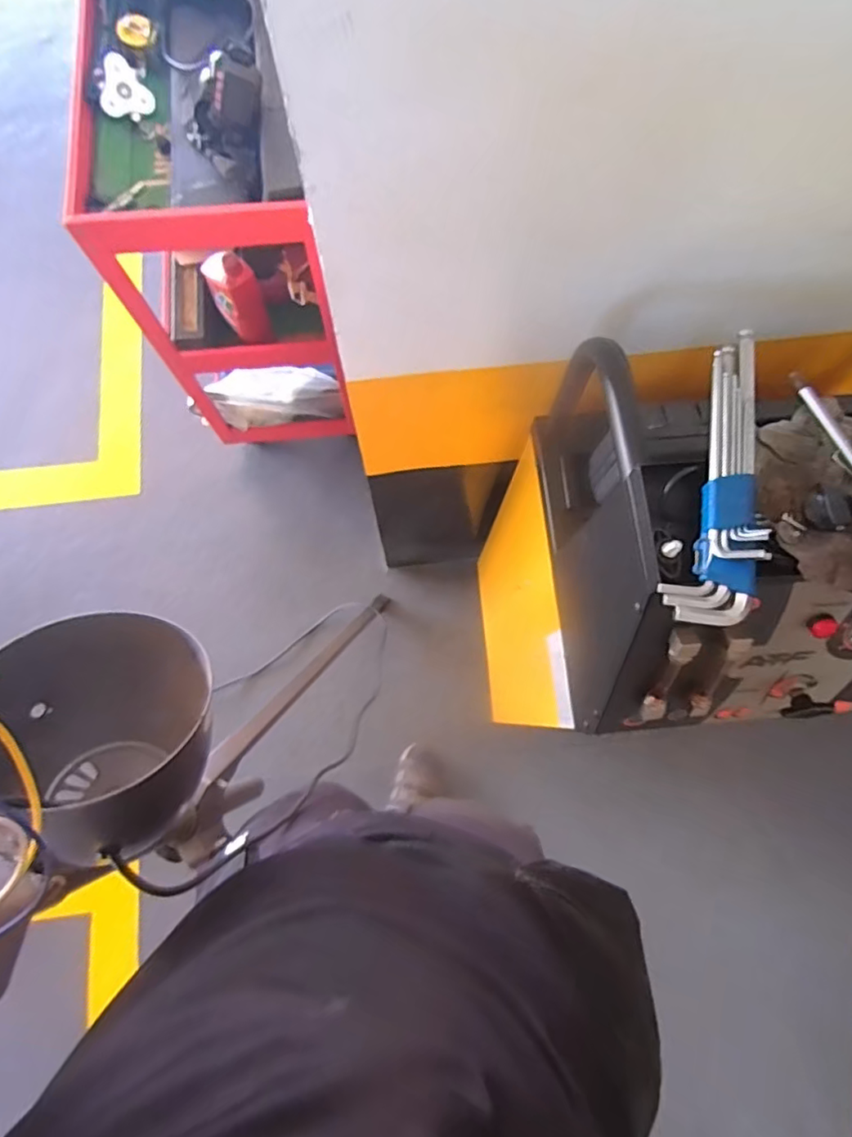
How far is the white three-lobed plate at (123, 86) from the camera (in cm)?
84.2
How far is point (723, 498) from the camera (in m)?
0.379
